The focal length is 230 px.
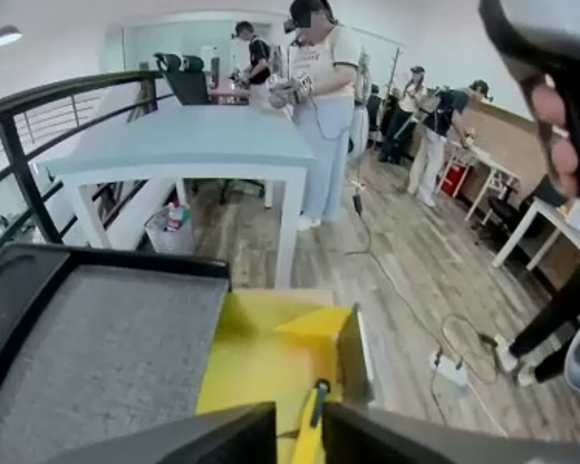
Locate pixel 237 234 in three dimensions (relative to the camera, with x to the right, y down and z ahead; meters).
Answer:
(-0.352, 0.010, 1.568)

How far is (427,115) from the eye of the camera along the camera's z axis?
2.494 metres

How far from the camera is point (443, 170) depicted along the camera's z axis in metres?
3.280

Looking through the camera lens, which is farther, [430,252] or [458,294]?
[430,252]

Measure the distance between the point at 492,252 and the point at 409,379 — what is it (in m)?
2.066

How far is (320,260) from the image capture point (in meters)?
1.511

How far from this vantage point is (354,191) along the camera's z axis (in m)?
2.628

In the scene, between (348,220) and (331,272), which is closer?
(331,272)

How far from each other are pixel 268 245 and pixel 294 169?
2.937 ft

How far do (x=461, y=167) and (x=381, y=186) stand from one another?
1.408 metres

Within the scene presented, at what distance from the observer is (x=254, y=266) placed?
1.316m

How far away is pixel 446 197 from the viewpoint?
3.157m

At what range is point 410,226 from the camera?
7.032 feet

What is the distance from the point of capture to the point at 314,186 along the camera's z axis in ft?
5.191

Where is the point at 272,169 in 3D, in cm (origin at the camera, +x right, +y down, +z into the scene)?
(-4.7, -17.4, 65.6)

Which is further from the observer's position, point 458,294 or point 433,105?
point 433,105

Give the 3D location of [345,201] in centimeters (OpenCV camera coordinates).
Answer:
(55.1, -31.0, 233.8)

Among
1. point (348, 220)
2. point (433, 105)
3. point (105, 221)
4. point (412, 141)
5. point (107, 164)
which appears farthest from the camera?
point (412, 141)

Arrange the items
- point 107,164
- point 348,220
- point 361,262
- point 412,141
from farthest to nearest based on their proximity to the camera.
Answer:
point 412,141 > point 348,220 > point 361,262 > point 107,164

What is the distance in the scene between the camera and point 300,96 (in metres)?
1.231

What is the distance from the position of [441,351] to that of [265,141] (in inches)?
51.23

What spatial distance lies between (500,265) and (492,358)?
4.332ft

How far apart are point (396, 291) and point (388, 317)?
24.9 cm
